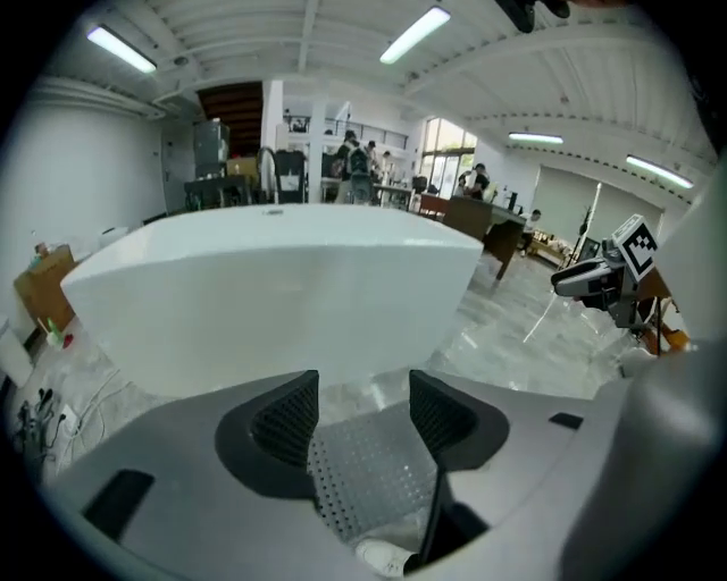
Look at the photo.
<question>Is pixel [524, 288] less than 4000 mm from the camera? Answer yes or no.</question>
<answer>yes</answer>
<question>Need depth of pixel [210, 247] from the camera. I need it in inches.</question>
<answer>approx. 10.3 in</answer>
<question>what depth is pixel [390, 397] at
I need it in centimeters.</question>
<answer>approx. 55.6 cm</answer>
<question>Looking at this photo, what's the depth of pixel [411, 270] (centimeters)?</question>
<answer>approx. 44.1 cm</answer>
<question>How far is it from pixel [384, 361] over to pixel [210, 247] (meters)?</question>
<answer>approx. 0.626 m</answer>
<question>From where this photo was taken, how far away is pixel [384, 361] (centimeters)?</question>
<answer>approx. 62.2 cm</answer>
